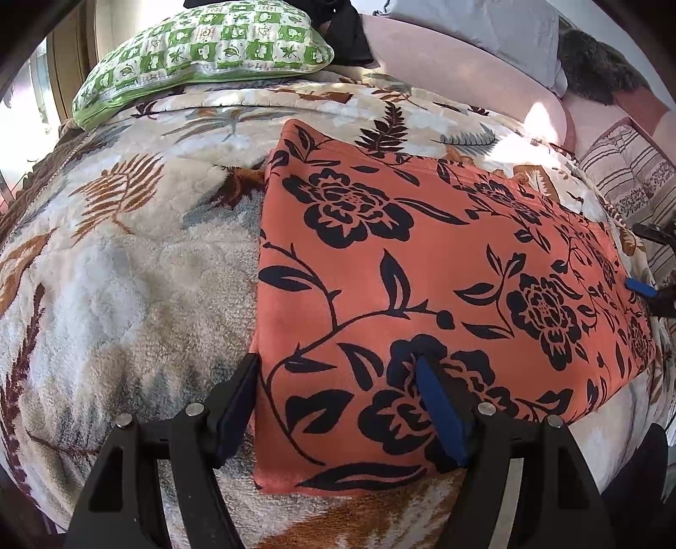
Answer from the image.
Does the leafy blanket at pixel column 126, row 275 appear closer to the camera than the point at column 424, row 200 in this picture?
Answer:
Yes.
Does the point at column 213, row 280 appear closer to the camera than the point at column 215, row 158 in this picture?
Answer:
Yes.
Does the point at column 302, row 307 appear closer to the camera than the point at column 404, row 257 in this picture?
Answer:
Yes.
Distance of the point at column 354, row 296 from the lens in cm?
Answer:
About 11.9 centimeters.
How much distance separates the camera from the point at column 469, row 290 in cm?
Answer:
About 13.1 centimeters.
Can you estimate how far the point at column 215, row 158 is from the leafy blanket at pixel column 126, row 275 in cm?
Answer:
About 14.2 centimeters.
